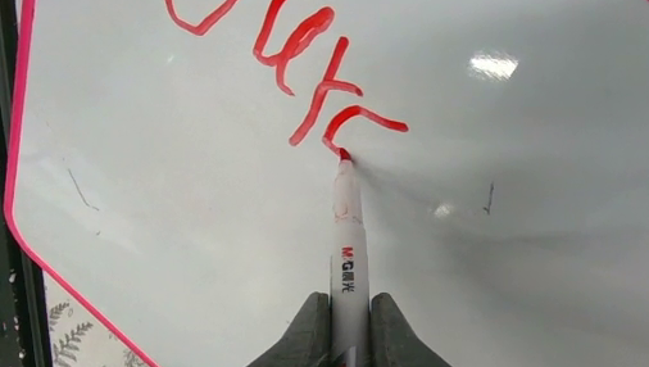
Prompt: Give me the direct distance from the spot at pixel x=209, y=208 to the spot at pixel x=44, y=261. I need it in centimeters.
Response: ~16.1 cm.

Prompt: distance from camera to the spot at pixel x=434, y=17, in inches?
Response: ~5.8 in.

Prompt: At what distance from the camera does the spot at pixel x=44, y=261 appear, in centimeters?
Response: ~33.5 cm.

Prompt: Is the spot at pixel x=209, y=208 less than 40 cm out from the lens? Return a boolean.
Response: True

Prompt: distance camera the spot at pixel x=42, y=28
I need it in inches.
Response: ~9.1 in.

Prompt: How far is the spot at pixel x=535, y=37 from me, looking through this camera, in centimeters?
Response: ~13.6 cm.

